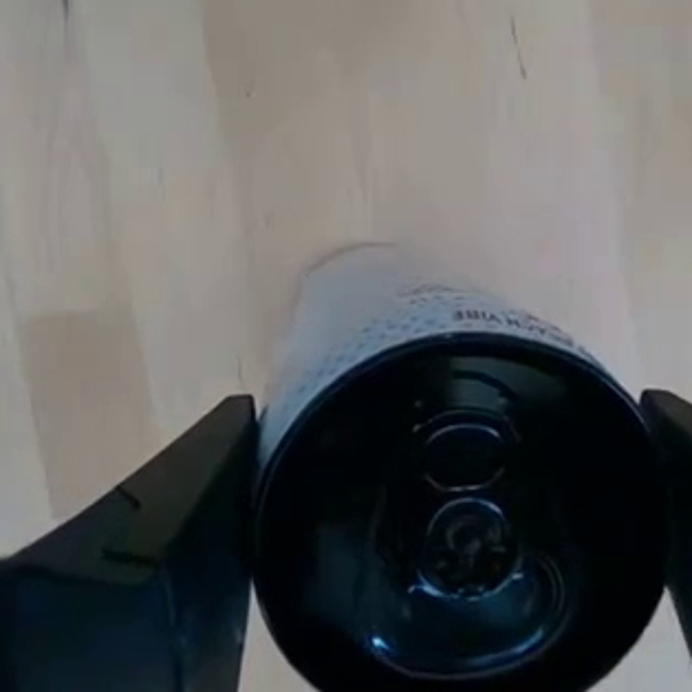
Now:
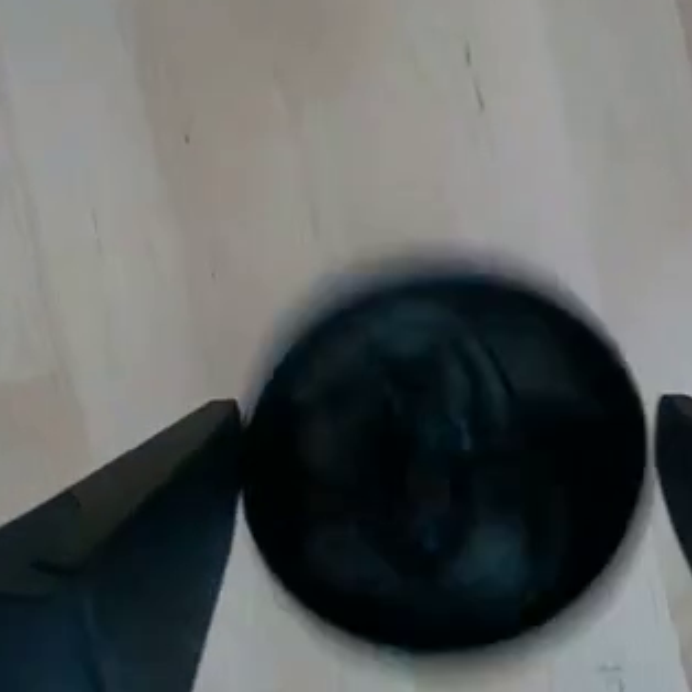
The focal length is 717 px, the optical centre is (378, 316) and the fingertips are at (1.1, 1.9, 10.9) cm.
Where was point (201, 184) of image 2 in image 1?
[257, 138]
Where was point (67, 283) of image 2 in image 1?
[130, 225]
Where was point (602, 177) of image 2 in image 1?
[631, 153]
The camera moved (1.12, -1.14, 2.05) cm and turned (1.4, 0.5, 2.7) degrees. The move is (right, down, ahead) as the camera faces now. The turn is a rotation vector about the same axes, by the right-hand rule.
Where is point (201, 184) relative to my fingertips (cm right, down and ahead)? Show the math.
In image 1: (257, 138)
Lens distortion: small
Without the rotation = (257, 138) rotated by (-1.4, -0.5, -2.7) degrees = (243, 162)
Parallax in x = 243 - 201 = 42 px
Pixels from centre = 243 - 378 = -135 px
Depth = (focal length · move right - pixels from centre · move ahead) / parallax = (717 · 1.12 - (-135) · 2.05) / 42 = (803.04 - (-276.75)) / 42 = 1079.79 / 42 = 25.7 cm
Right of the camera = (x - centre x) · depth / focal length = (201 - 378) · 25.7 / 717 = -6.3 cm
Down from the camera = (y - centre y) · depth / focal length = (184 - 316) · 25.7 / 717 = -4.7 cm
Offset = (right, down, depth) - fingertips = (-6.3, -4.7, 25.7) - (1.1, 1.9, 10.9) = (-7.4, -6.6, 14.8) cm
Would closing now pinch that exact spot? no
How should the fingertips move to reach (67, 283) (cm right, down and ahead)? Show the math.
In image 1: (130, 225)
Lens distortion: small
Without the rotation = (130, 225) rotated by (-1.4, -0.5, -2.7) degrees = (120, 254)
Parallax in x = 120 - 67 = 53 px
Pixels from centre = 120 - 378 = -258 px
Depth = (focal length · move right - pixels from centre · move ahead) / parallax = (717 · 1.12 - (-258) · 2.05) / 53 = (803.04 - (-528.9)) / 53 = 1331.94 / 53 = 25.1 cm
Right of the camera = (x - centre x) · depth / focal length = (67 - 378) · 25.1 / 717 = -10.9 cm
Down from the camera = (y - centre y) · depth / focal length = (283 - 316) · 25.1 / 717 = -1.2 cm
Offset = (right, down, depth) - fingertips = (-10.9, -1.2, 25.1) - (1.1, 1.9, 10.9) = (-12.0, -3.1, 14.2) cm
Would closing now pinch that exact spot? no
